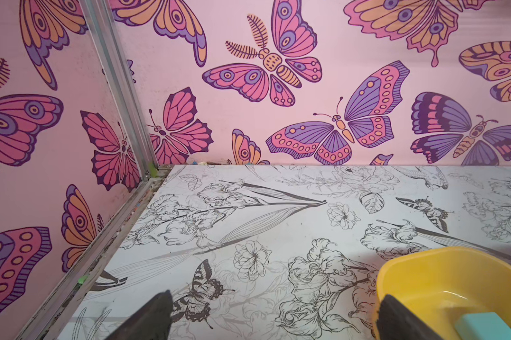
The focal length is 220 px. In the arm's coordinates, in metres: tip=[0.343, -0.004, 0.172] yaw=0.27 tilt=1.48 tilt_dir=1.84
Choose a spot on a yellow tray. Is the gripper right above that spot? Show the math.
Yellow tray: pixel (452, 281)
Where the gripper would land: below the image
Error right in the image: about 0.212 m
Error up in the image: about 0.110 m
Image right, in the arm's axes = (cos(yaw), sin(yaw)) = (cos(0.27), sin(0.27)) = (0.964, 0.267)
Image up, in the arm's axes = (-sin(yaw), cos(yaw)) = (-0.267, 0.964)
Move = error right * image right + error up * image up = 0.212 * (0.964, 0.267) + 0.110 * (-0.267, 0.964) = (0.175, 0.163) m
Goal = tip + move = (0.343, -0.004) + (0.175, 0.163) = (0.518, 0.159) m
Distance to move = sqrt(0.175^2 + 0.163^2) = 0.239 m
Lined up (within 0.02 m)? 0.239 >= 0.02, so no
